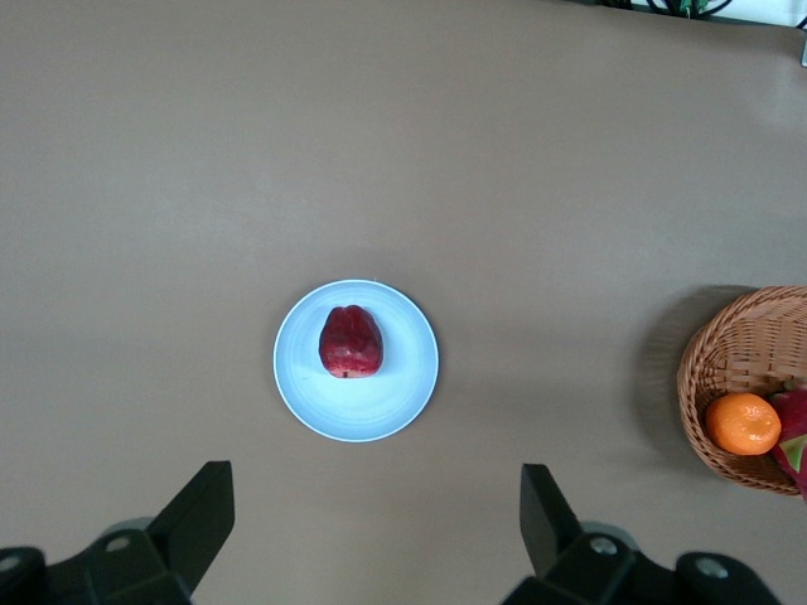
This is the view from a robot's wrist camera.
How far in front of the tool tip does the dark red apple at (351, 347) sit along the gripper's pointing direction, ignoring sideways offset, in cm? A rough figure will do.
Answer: 37cm
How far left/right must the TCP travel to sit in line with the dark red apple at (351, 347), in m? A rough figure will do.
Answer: left: 0.05m
